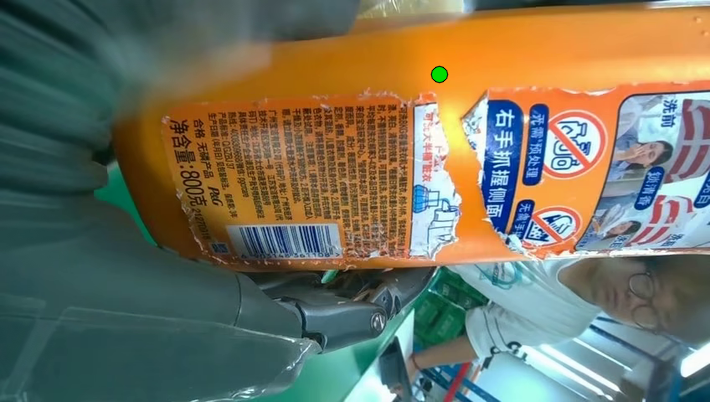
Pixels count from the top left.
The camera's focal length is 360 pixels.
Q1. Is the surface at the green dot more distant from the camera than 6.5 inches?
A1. No.

